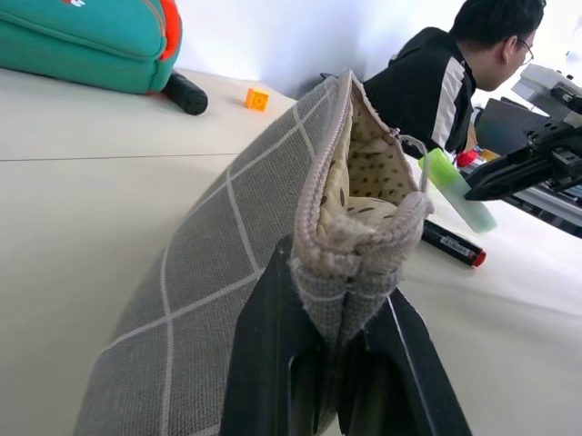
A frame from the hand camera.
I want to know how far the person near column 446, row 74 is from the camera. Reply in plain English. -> It's roughly 905 millimeters from the lens.
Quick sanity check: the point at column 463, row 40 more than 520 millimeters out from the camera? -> yes
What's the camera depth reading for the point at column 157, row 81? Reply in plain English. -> The depth is 451 millimeters.
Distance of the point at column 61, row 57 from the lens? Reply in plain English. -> About 371 millimeters from the camera.
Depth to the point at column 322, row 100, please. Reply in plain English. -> The camera is 138 millimeters from the point at column 322, row 100.
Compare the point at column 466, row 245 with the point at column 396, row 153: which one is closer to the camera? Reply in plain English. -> That would be the point at column 396, row 153.
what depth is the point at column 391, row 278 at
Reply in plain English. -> Around 59 millimeters.
